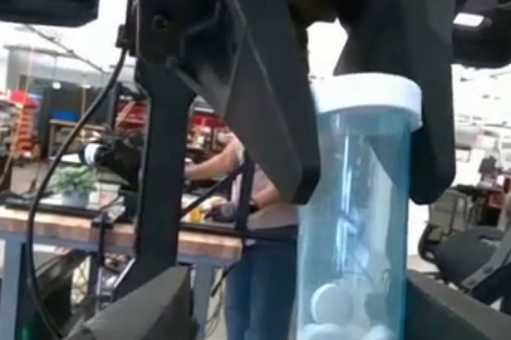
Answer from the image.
To reach the white cap at <367, 90>, how far do I go left or right, up or down, forward or back? [meters] Format: JSON Use signs: + is right and down and forward.
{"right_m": 0.013, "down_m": -0.044, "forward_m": 0.007}
How far is the translucent blue bottle from my fingertips? [meters] Format: JSON
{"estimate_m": 0.021}
